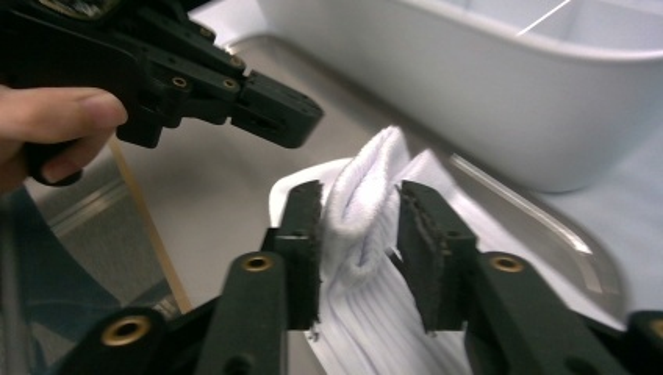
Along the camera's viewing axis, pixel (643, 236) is 14.1 cm out.
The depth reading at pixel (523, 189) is 16.0 cm.
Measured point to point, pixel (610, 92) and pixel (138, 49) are 16.1 cm apart.
